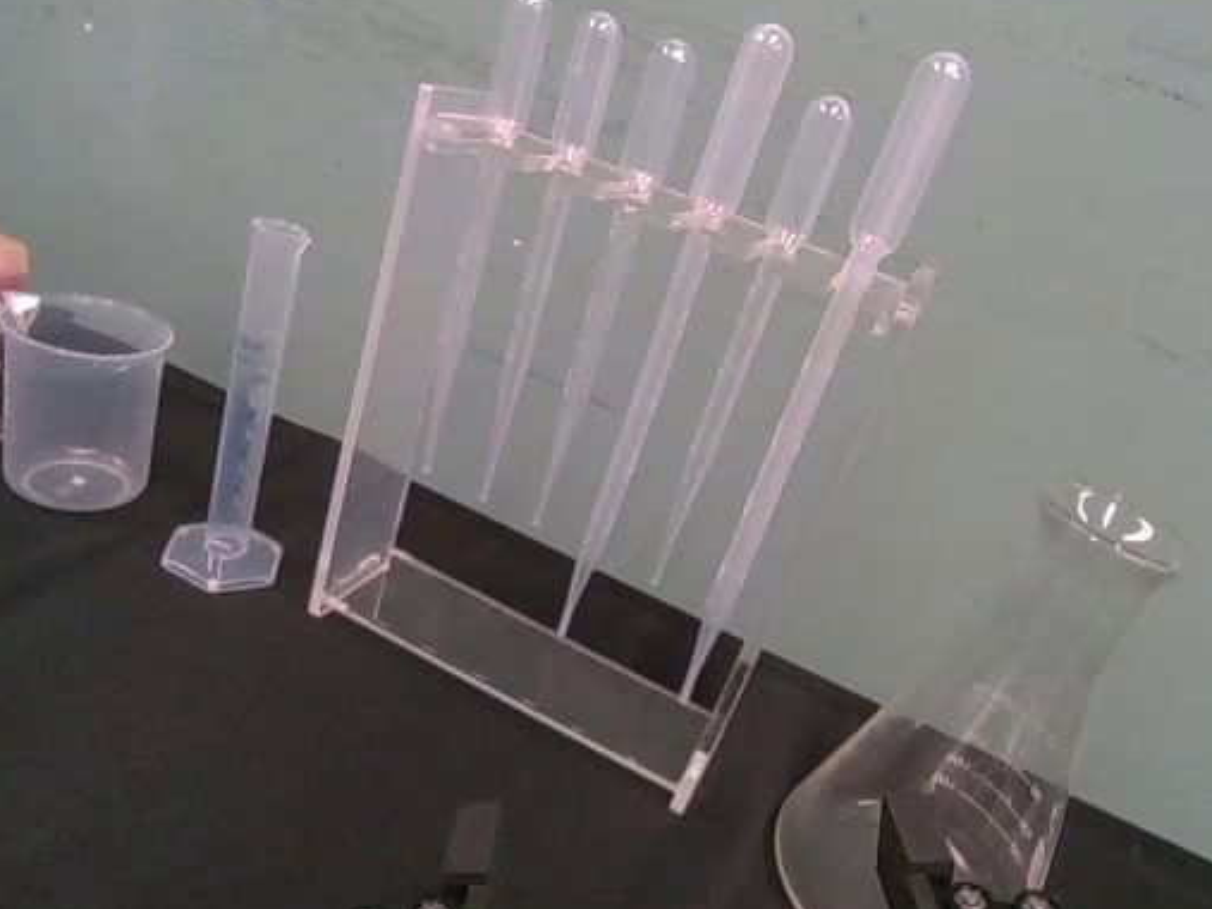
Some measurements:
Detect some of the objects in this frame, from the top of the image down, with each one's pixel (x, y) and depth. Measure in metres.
- plastic transfer pipette: [766, 53], 0.247 m
- plastic transfer pipette: [591, 68], 0.267 m
- plastic transfer pipette: [928, 111], 0.242 m
- plastic transfer pipette: [658, 111], 0.265 m
- plastic transfer pipette: [806, 175], 0.258 m
- plastic transfer pipette: [225, 551], 0.352 m
- clear acrylic pipette rack: [445, 558], 0.406 m

